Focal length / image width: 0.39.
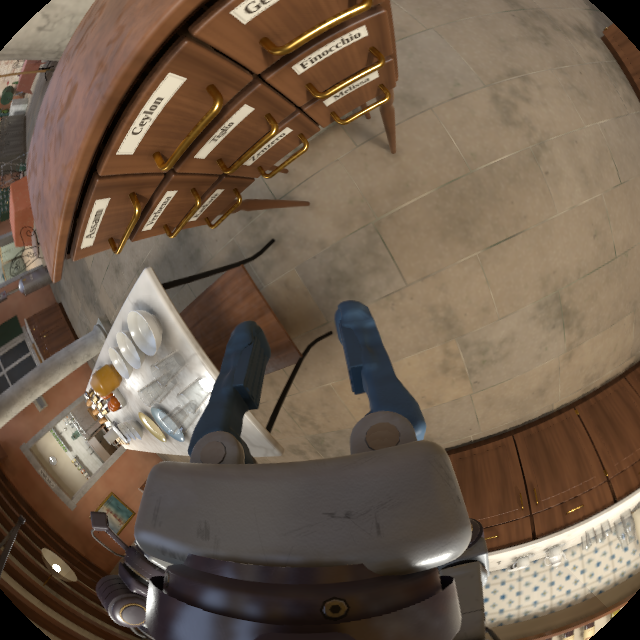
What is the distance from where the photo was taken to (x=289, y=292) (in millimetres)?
1397

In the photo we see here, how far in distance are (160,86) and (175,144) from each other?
9.8 cm

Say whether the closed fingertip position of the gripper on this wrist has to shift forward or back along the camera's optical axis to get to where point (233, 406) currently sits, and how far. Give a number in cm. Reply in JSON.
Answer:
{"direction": "back", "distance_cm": 3.7}

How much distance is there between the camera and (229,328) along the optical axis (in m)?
1.222

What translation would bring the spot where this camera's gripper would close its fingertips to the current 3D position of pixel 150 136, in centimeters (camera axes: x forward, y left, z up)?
(4.5, 16.5, 19.4)

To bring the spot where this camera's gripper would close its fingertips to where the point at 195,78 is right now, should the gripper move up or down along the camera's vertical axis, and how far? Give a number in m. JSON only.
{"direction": "up", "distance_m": 0.223}

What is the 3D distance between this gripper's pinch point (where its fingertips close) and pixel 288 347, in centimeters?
104.7

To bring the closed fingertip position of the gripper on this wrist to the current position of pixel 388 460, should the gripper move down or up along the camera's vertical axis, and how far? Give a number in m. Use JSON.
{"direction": "down", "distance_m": 0.021}

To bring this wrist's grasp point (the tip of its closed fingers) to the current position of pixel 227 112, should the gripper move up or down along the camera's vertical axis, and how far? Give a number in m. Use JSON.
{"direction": "up", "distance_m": 0.250}

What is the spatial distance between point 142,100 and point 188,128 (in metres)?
0.083

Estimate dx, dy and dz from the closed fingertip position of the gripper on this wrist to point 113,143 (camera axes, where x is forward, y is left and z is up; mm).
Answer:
(17, 188, 174)

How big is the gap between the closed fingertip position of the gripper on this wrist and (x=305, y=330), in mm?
1352

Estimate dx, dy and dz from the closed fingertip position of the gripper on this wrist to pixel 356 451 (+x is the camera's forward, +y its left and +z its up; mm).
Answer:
(-64, -19, -29)

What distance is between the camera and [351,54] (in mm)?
183

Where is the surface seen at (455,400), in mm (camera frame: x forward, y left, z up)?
(1361, -846, -502)

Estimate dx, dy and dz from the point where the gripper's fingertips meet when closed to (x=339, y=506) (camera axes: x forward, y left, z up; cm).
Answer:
(-8.7, -1.3, -2.7)

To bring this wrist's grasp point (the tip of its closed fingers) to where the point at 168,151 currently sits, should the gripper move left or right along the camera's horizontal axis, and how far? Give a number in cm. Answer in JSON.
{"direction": "left", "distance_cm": 16.8}

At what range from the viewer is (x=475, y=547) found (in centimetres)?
21.3

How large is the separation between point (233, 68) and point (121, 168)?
0.514 feet

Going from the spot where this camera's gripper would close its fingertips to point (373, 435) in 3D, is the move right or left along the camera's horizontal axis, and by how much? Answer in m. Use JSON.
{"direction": "right", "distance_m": 0.023}
